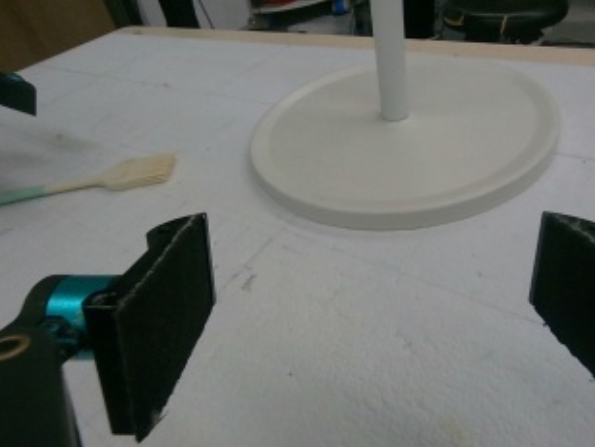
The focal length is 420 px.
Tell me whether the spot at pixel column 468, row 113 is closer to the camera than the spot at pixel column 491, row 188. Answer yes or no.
No
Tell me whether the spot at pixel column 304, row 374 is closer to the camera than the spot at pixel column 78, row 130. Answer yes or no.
Yes
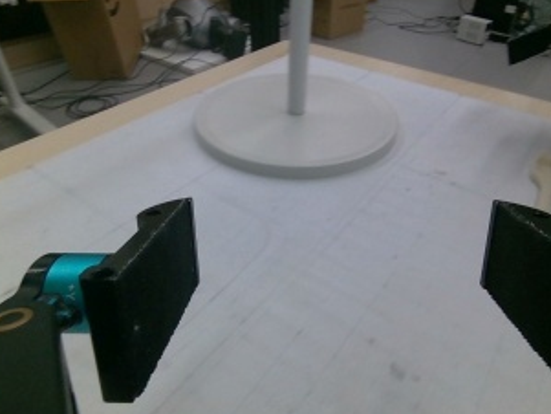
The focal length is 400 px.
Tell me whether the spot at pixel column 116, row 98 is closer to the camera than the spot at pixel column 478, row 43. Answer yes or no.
Yes
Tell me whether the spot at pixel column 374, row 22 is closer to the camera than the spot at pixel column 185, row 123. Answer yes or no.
No
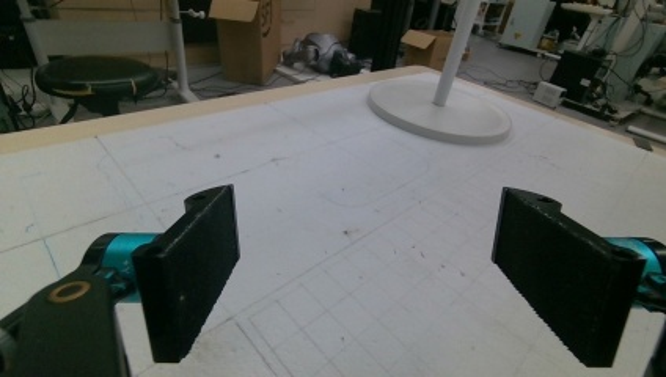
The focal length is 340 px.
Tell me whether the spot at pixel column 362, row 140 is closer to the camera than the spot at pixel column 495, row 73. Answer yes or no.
Yes
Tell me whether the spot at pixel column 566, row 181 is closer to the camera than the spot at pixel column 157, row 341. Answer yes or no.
No
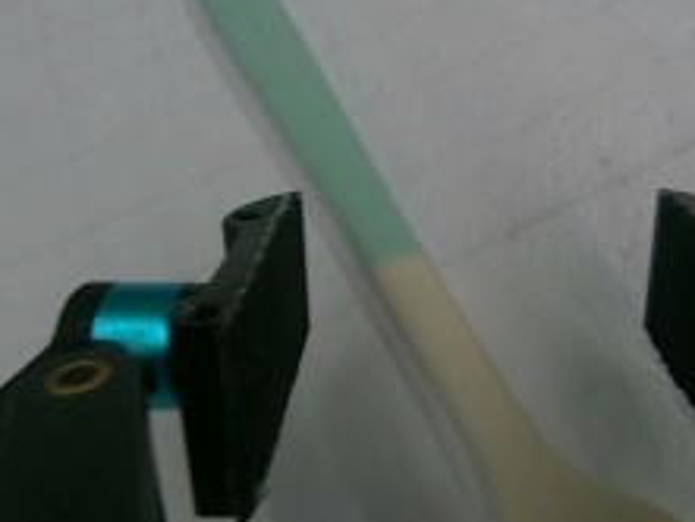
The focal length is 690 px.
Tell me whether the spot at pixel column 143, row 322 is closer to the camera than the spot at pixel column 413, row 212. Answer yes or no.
Yes
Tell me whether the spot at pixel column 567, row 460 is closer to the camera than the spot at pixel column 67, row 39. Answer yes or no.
Yes
